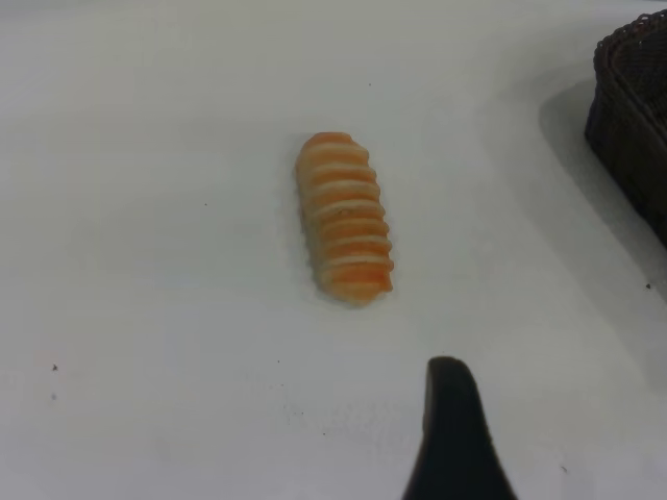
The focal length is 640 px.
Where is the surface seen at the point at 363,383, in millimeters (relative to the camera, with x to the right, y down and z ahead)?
(17, 94, 477)

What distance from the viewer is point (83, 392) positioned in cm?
44.1

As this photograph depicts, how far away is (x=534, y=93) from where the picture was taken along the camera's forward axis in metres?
0.622

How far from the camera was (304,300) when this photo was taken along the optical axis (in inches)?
19.51

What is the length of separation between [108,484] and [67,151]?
0.849 feet

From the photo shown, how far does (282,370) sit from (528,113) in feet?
1.125

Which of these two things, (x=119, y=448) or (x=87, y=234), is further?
(x=87, y=234)

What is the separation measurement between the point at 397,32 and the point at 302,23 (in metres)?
0.093

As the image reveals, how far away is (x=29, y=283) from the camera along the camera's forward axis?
465mm

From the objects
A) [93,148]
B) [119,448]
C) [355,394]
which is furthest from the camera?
[93,148]

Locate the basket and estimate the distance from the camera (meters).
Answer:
(636, 115), 0.511 meters

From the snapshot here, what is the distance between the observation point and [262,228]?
0.514 meters

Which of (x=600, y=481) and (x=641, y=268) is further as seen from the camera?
(x=641, y=268)

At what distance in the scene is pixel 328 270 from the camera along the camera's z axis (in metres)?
0.474

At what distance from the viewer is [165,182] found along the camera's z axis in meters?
0.515

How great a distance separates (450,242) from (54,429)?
1.081 ft

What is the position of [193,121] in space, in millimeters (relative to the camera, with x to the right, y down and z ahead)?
(-125, -116, 543)

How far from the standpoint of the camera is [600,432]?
1.620ft
